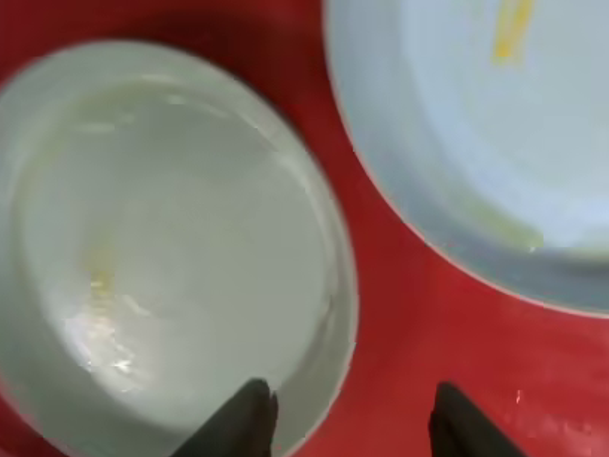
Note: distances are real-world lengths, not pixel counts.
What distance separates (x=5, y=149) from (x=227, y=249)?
0.118 metres

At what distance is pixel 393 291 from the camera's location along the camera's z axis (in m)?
0.191

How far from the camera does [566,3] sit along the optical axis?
149mm

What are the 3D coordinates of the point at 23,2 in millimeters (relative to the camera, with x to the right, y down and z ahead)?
(-123, -100, 222)

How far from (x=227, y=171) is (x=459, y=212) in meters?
0.095

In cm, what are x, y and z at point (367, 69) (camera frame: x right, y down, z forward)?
(2.2, -5.5, 16.4)

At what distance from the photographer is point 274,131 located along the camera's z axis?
0.623 feet

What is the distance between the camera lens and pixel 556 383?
176 millimetres

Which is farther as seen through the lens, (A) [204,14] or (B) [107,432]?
(B) [107,432]

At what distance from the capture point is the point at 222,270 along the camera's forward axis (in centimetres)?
21.2

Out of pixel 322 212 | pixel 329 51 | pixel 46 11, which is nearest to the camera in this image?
pixel 329 51

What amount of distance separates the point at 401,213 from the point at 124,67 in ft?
0.438

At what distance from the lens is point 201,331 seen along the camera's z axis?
0.221 meters

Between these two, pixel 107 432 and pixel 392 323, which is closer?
pixel 392 323

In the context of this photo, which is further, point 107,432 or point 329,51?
point 107,432

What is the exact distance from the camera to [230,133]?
199mm

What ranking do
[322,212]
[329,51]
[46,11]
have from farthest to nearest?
[46,11] > [322,212] > [329,51]

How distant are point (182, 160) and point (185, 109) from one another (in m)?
0.021

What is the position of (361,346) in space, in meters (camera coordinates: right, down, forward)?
(0.024, 0.049, 0.199)

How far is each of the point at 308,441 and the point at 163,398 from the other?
2.88 inches

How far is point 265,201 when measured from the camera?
0.653ft

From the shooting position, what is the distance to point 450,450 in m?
0.074

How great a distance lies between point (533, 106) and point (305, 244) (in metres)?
0.099
